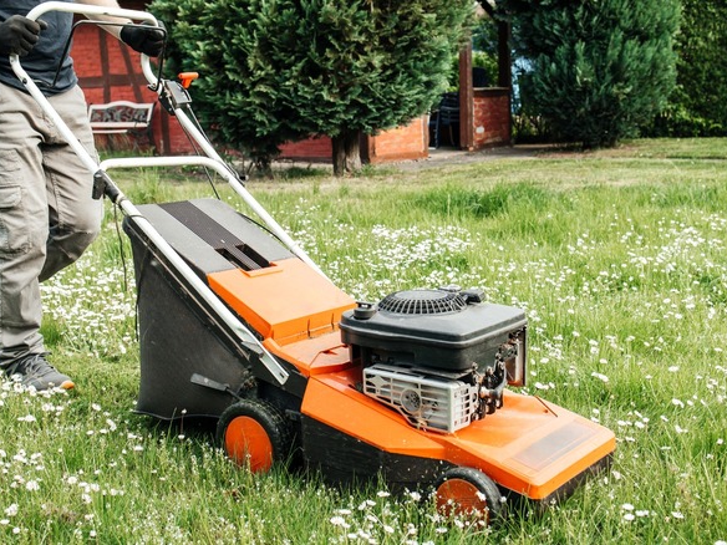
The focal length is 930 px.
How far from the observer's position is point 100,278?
197 inches

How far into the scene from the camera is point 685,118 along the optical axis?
14576mm

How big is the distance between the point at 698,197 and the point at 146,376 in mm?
4648

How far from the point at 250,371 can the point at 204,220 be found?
2.23 ft

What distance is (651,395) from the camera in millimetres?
3192

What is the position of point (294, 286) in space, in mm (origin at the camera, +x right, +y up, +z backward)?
(-223, -46, -3007)

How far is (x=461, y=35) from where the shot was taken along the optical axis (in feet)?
30.2

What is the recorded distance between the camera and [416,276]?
4.81 meters

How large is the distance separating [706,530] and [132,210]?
6.19ft

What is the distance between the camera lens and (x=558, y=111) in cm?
1217

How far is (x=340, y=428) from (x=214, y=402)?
0.59 meters

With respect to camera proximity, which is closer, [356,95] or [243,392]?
[243,392]

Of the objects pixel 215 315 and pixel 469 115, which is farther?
pixel 469 115

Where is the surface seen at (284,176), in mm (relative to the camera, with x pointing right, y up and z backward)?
(-859, 1048, -10122)

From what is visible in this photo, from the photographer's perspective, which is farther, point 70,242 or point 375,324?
point 70,242

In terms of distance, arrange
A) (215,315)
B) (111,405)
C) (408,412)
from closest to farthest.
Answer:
(408,412), (215,315), (111,405)

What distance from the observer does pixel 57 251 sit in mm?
3685

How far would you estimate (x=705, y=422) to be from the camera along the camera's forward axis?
2.93 meters

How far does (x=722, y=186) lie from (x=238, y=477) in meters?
5.19

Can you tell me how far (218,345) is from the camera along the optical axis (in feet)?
9.46

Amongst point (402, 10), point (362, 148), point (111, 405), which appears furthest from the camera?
point (362, 148)

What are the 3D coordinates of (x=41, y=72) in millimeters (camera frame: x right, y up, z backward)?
(-1223, 759, -3519)

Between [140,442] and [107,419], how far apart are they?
0.48 ft
